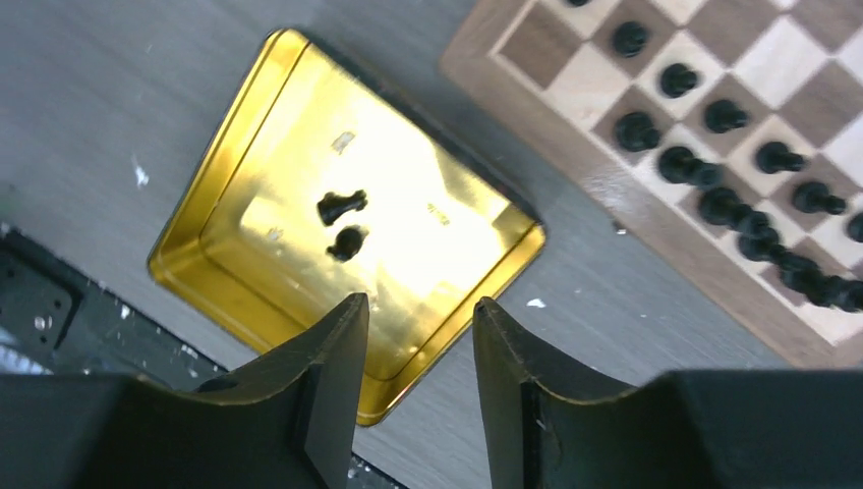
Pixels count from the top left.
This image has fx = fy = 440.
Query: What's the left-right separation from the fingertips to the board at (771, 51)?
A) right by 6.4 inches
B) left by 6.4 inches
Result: A)
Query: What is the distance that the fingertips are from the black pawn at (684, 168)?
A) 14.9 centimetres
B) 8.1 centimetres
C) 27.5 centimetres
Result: A)
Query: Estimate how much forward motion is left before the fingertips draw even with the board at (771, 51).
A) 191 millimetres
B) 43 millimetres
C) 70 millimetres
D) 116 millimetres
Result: D)
